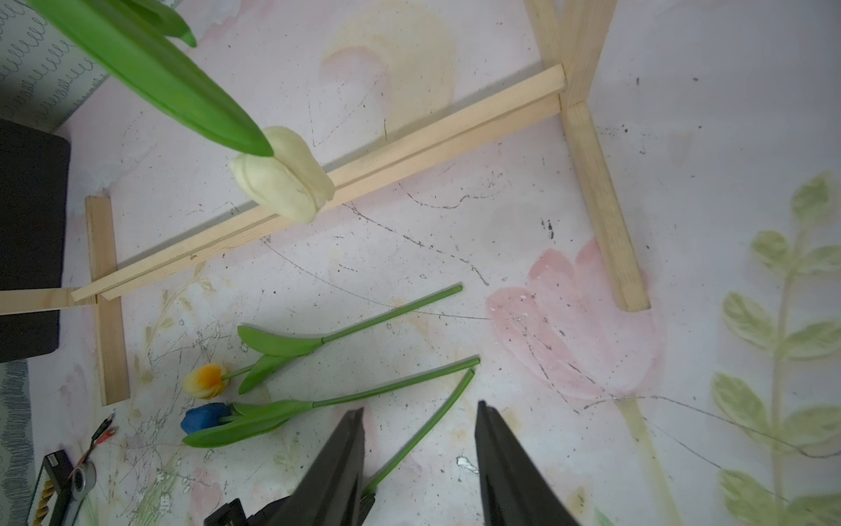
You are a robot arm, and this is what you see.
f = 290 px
1. Sideways, where's the yellow tulip at pixel (206,384) compared to the fingertips? No need to be exact. Answer in a sentence.
It's 22 cm left.
2. Tell me the along-axis distance from the gripper's tips to the yellow tulip at pixel (206,384). No need to be exact. Tell me briefly.
Still 15 cm.
3. If the end effector travels 29 cm straight along where it's pointed, does it stop short of the blue tulip at pixel (203,417)? Answer yes or no.
No.
4. Camera view: the blue tulip at pixel (203,417) left or right of the gripper? Answer in a sentence.
Pretty sure it's left.
